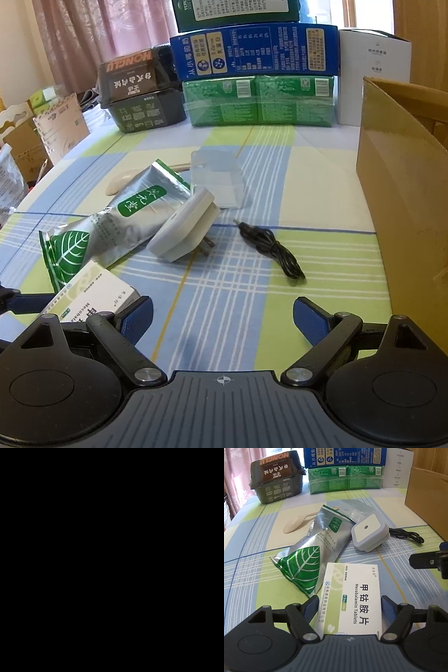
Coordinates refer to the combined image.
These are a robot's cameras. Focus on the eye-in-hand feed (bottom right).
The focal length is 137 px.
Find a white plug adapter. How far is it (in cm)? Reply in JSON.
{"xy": [369, 534], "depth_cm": 21.0}
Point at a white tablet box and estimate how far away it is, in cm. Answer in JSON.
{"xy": [353, 594], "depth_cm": 14.3}
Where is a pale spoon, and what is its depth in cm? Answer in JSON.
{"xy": [294, 525], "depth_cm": 27.0}
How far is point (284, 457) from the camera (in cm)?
28.5
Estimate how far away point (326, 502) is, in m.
0.36
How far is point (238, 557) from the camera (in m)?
0.22
